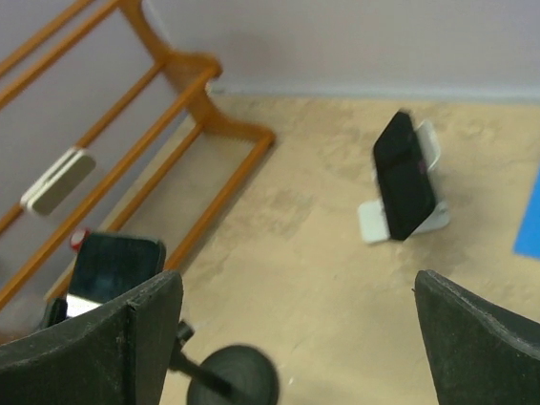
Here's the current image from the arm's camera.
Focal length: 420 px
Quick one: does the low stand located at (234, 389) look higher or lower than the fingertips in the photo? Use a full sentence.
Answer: In the photo, the low stand located at (234, 389) appears lower than the fingertips.
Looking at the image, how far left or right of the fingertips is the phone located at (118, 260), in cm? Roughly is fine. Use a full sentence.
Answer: For the fingers to line up with the phone located at (118, 260), the hand should shift 13 cm to the left.
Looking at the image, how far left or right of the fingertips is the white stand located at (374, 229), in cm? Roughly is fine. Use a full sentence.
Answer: For the fingers to line up with the white stand located at (374, 229), the hand should shift 9 cm to the right.
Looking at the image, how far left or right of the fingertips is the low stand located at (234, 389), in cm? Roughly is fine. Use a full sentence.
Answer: For the fingers to line up with the low stand located at (234, 389), the hand should shift 8 cm to the left.
